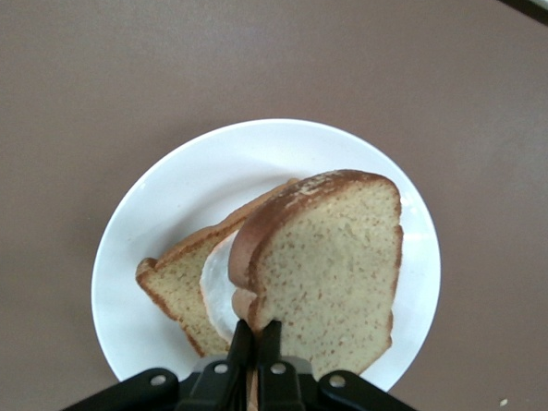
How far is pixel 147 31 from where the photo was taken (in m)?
0.219

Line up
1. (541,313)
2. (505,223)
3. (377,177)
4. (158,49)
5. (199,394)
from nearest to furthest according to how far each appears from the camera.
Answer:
(199,394) < (377,177) < (158,49) < (505,223) < (541,313)

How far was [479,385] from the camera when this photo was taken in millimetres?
310

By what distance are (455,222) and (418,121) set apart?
8.5cm

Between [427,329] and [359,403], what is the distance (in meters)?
0.178

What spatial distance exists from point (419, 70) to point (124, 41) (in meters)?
0.193

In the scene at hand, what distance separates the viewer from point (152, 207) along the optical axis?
212 millimetres

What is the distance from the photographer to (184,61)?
0.738ft

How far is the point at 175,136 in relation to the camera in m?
0.233

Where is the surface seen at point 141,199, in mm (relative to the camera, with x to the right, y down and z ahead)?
(-76, -4, 207)

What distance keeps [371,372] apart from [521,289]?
0.513 ft

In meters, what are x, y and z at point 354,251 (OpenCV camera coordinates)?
(0.035, 0.020, 0.153)

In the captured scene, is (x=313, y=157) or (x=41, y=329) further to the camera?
(x=41, y=329)

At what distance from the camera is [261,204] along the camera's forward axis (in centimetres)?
14.7

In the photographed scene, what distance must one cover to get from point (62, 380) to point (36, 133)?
6.77 inches

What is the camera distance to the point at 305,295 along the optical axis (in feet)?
0.491

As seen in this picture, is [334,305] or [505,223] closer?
[334,305]

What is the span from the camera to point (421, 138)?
0.257m

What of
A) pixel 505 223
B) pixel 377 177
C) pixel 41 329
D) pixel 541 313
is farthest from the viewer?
pixel 541 313

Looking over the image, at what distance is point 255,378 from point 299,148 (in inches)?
5.18

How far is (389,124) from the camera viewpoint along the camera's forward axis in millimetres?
252

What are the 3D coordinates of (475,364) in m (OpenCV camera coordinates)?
(0.178, 0.140, 0.305)

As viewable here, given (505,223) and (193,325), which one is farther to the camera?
(505,223)
